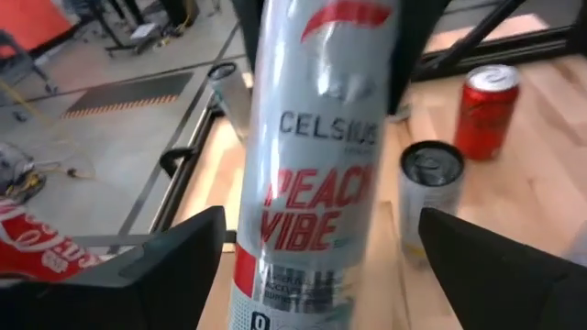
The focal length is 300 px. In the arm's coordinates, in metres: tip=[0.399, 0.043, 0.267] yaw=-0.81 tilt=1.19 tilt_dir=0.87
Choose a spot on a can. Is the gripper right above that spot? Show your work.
Can: pixel (315, 183)
Spot straight below the gripper: (323, 219)
Error right in the image ≈ 0.001 m
Error up in the image ≈ 0.002 m
Image right, in the arm's axes = (cos(yaw), sin(yaw)) = (cos(-0.81), sin(-0.81)) = (0.689, -0.724)
Image up, in the arm's axes = (-sin(yaw), cos(yaw)) = (0.724, 0.689)
Move = error right × image right + error up × image up = 0.001 × (0.689, -0.724) + 0.002 × (0.724, 0.689) = (0.002, 0.001) m
Target = tip + move = (0.399, 0.043) + (0.002, 0.001) = (0.401, 0.044) m
Distance to move = √(0.002² + 0.001²) = 0.002 m
Lined up (within 0.02 m)? 0.002 < 0.02, so yes
